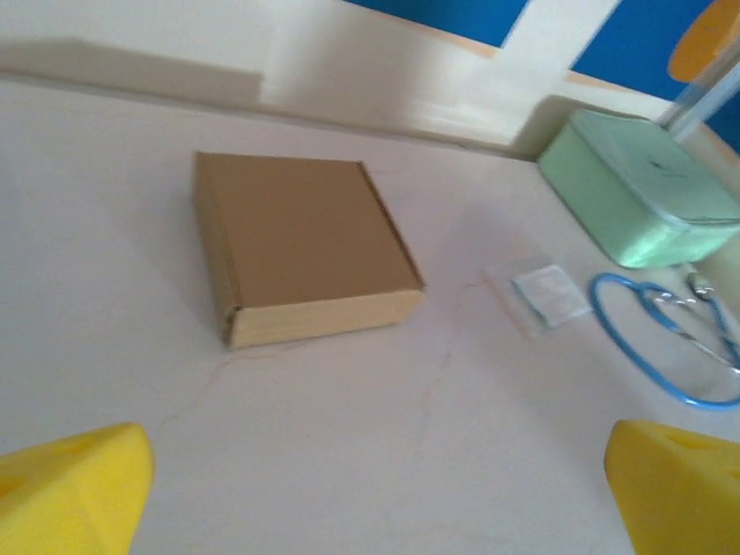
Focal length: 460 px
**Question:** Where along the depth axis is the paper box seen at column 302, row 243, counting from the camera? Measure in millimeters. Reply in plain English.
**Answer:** The paper box seen at column 302, row 243 appears at a camera distance of 344 millimeters.

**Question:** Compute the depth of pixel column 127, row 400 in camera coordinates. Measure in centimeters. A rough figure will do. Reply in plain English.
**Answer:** From the lens, pixel column 127, row 400 is about 28 centimeters away.

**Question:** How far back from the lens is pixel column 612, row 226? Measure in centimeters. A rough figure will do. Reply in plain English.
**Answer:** From where the picture was taken, pixel column 612, row 226 is about 59 centimeters away.

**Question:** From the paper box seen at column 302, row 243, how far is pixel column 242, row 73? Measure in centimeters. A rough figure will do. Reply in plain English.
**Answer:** The real-world distance between the paper box seen at column 302, row 243 and pixel column 242, row 73 is approximately 27 centimeters.

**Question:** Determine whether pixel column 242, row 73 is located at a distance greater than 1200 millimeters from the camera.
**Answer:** Nope.

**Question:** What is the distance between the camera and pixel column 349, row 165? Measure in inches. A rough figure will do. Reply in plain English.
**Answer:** Pixel column 349, row 165 is at a depth of 17 inches.

